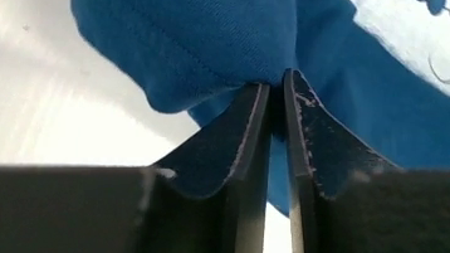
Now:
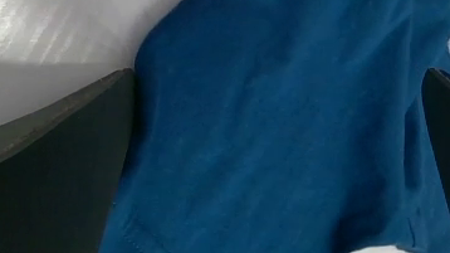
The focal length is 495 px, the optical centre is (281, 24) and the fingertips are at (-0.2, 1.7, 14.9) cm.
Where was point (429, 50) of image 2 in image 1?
[323, 39]
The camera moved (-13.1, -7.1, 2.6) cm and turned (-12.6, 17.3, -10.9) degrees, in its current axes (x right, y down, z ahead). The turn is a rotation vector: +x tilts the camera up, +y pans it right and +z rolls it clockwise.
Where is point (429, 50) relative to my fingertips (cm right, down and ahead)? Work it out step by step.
In image 1: (323, 39)
Lens distortion: small
Corrected for the turn = (323, 39) rotated by (12.6, -17.3, 10.9) degrees = (178, -79)
Parallax in x = 178 - 429 = -251 px
Pixels from centre = 178 - 281 = -103 px
Depth = (focal length * move right - pixels from centre * move ahead) / parallax = (495 * (-13.1) - (-103) * 2.6) / (-251) = (-6484.5 - (-267.8)) / (-251) = -6216.7 / (-251) = 24.8 cm
Right of the camera = (x - centre x) * depth / focal length = (429 - 281) * 24.8 / 495 = 7.4 cm
Down from the camera = (y - centre y) * depth / focal length = (50 - 24) * 24.8 / 495 = 1.3 cm
From the fingertips = (right, down, depth) - fingertips = (7.4, 1.3, 24.8) - (-0.2, 1.7, 14.9) = (7.6, -0.4, 9.9) cm
Between the fingers? no
